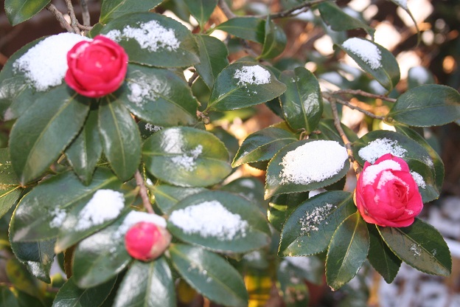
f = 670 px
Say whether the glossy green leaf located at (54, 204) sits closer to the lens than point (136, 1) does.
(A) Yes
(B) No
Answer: A
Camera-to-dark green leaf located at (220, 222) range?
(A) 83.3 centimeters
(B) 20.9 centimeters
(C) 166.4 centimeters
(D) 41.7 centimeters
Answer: D
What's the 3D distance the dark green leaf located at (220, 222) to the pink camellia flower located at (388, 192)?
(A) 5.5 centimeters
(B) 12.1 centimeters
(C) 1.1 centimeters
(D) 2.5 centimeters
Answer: B
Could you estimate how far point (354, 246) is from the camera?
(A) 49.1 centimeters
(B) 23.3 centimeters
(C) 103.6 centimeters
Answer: A
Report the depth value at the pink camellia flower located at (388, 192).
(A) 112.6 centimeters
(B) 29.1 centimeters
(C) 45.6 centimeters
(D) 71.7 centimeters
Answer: C
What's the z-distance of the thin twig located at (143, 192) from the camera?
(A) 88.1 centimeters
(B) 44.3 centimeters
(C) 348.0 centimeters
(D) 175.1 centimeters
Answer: B
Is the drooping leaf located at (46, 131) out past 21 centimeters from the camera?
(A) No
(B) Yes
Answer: B
